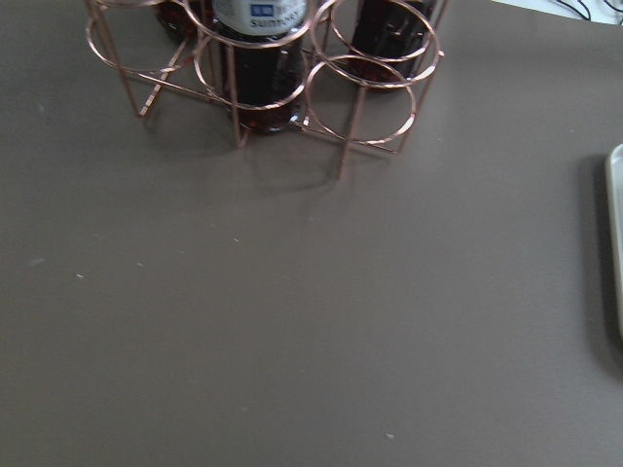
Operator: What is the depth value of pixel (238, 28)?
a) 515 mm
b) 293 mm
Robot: b
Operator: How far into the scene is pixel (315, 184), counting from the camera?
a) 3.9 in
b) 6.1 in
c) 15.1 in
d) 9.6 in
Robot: c
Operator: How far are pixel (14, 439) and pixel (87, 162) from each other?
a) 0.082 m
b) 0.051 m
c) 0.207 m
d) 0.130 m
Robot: c
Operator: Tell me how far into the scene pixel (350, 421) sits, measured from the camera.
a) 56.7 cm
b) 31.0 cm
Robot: b
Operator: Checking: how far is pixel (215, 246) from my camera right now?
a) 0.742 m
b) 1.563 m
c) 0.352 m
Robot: c
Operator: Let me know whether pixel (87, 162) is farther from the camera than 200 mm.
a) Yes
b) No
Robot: a
